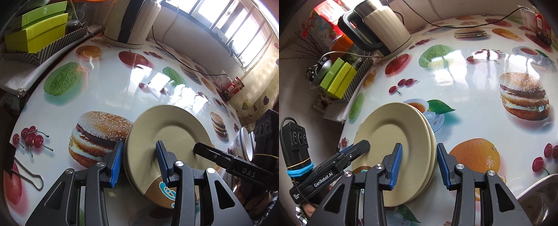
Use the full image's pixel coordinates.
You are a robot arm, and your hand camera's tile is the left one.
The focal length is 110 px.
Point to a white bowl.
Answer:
(245,144)

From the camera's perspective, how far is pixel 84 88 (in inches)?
6.23

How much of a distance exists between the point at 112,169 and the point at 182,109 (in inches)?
5.40

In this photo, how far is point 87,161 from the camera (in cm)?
11.1

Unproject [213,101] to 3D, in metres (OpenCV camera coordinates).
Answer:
(0.267, -0.051, 0.311)

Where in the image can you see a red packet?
(231, 87)

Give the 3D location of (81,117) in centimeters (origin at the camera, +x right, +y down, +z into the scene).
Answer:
(-8.0, 0.1, 13.4)

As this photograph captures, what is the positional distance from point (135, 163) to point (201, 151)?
0.101 meters

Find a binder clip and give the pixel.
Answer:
[23,168]

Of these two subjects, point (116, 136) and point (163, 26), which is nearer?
point (116, 136)

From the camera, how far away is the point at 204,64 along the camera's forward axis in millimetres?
500

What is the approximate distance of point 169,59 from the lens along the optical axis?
34.0 cm

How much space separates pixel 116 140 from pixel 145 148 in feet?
0.142

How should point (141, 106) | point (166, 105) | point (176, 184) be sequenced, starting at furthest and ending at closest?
point (141, 106) > point (166, 105) > point (176, 184)

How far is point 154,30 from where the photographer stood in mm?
395

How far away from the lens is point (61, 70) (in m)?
0.156

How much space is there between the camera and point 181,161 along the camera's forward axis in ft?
0.256

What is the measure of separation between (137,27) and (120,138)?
0.293 metres

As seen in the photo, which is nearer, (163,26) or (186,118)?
(186,118)

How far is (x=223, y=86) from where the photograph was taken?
417 millimetres
